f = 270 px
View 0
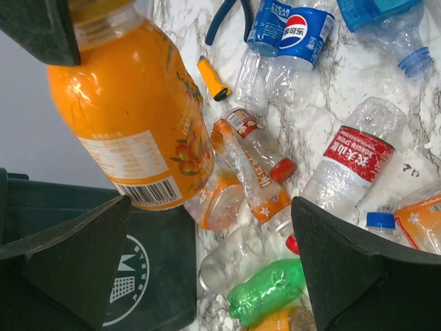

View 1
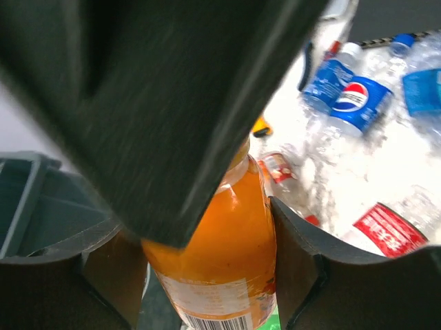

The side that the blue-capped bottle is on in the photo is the right.
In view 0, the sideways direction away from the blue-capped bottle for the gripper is left.
